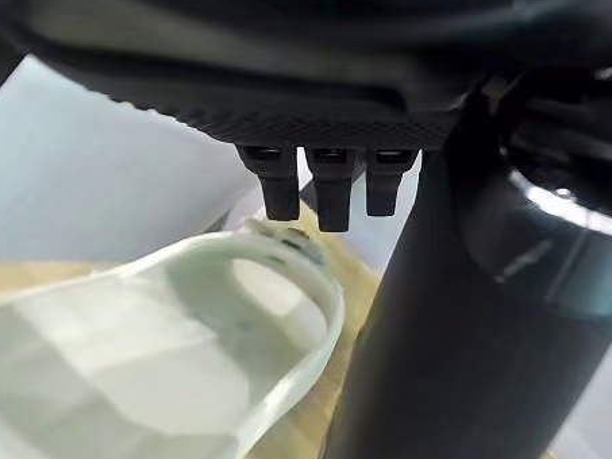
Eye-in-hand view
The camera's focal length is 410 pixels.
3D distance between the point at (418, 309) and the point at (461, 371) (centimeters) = 1.2
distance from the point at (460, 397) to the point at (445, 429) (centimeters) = 0.8
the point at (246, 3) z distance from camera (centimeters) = 4.6
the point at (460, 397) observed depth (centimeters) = 6.5
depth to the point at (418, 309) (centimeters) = 6.7
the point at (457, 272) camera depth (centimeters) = 6.0
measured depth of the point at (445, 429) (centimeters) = 6.9
